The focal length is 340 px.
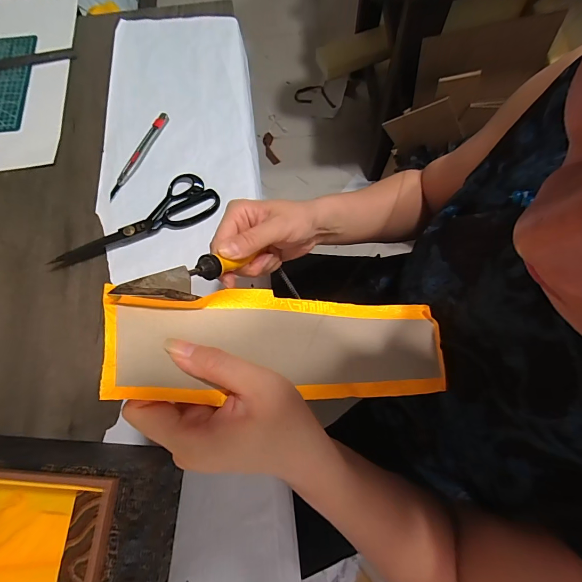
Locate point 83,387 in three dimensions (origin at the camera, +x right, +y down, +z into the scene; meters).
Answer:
(-0.260, 0.121, 0.432)

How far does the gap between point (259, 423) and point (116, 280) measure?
1.217ft

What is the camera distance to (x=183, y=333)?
228 millimetres

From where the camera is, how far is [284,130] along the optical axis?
1.431 metres

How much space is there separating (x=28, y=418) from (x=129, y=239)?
0.257 meters

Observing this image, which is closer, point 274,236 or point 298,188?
point 274,236

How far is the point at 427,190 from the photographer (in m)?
0.417

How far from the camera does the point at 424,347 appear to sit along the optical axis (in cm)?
33.4

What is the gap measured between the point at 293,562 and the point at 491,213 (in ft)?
1.333

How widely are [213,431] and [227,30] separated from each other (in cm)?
70.4

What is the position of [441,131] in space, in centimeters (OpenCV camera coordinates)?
(45.1, -47.8, 103.7)

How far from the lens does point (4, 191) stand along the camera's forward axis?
53.1 cm

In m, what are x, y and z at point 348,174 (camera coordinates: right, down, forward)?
(0.227, -0.455, 1.349)

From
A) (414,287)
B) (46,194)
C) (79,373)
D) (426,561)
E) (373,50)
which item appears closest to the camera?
(426,561)

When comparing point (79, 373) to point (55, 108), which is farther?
point (55, 108)

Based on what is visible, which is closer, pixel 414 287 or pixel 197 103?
pixel 414 287

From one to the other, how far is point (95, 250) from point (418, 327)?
439 millimetres

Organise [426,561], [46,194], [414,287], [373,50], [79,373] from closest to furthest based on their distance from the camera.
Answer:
[426,561], [414,287], [79,373], [46,194], [373,50]

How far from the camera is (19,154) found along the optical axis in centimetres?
55.1

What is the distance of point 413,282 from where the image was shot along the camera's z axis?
359 millimetres

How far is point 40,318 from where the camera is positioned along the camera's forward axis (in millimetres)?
463

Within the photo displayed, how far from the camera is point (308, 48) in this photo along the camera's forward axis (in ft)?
5.249

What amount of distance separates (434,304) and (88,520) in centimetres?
34.3
